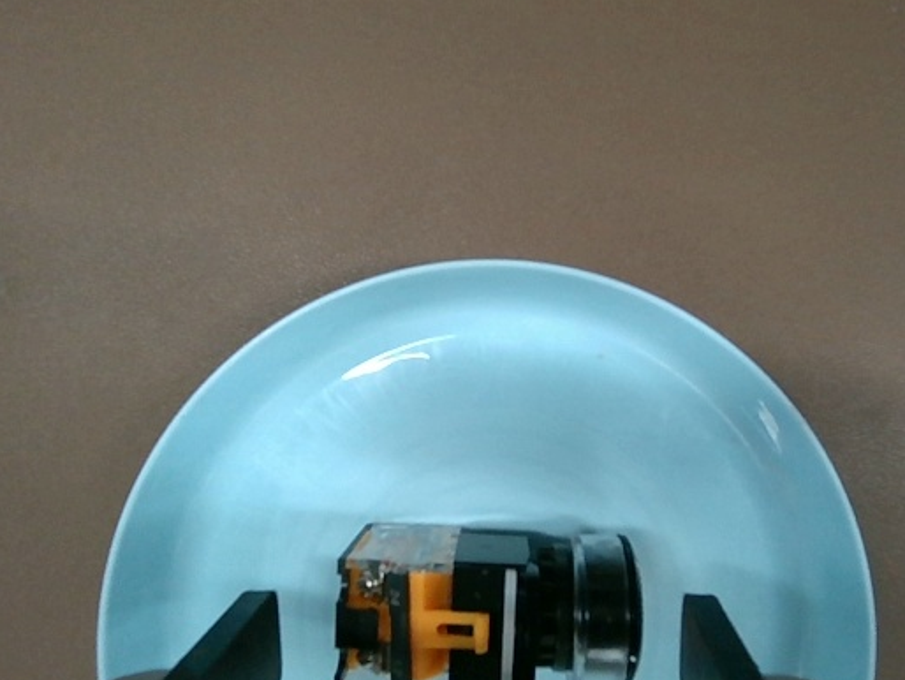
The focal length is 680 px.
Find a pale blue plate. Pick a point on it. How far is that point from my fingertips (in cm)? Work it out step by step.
Where the fingertips would meet: pixel (480, 632), depth ≈ 16.4 cm
Pale blue plate: pixel (504, 393), depth ≈ 17.3 cm
Ahead = object depth - fingertip depth = 17.3 - 16.4 = 0.9 cm
Right of the fingertips ≈ 0.6 cm
Down from the fingertips ≈ -5.7 cm
Distance = sqrt(ahead^2 + right^2 + down^2) = sqrt(0.9^2 + 0.6^2 + (-5.7)^2) = 5.8 cm
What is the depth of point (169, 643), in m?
0.168
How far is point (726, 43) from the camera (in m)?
0.181
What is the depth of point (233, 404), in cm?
16.6
